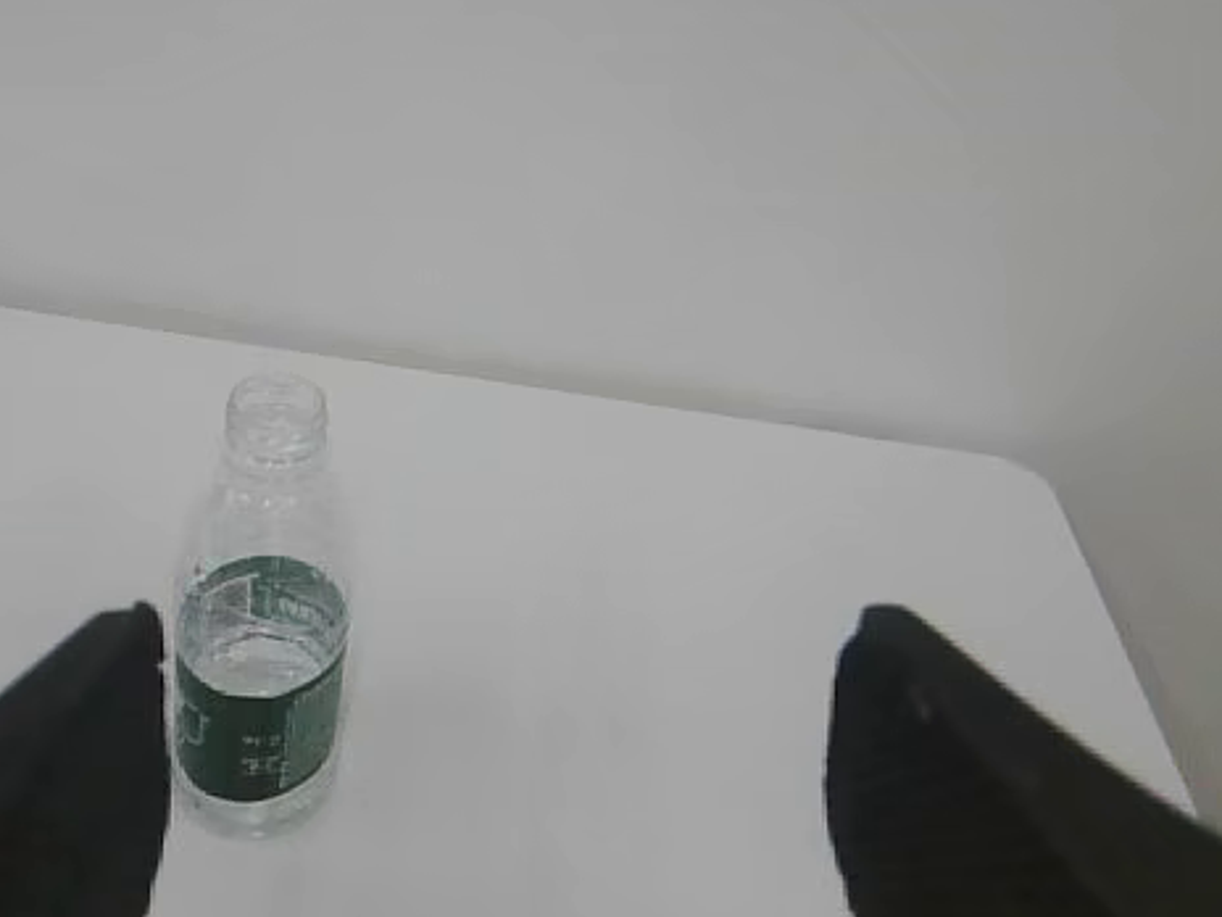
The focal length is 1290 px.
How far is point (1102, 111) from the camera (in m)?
0.613
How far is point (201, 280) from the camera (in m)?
0.705
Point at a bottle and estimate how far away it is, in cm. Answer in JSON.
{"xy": [264, 588], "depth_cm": 40.6}
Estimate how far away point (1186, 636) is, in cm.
81.4
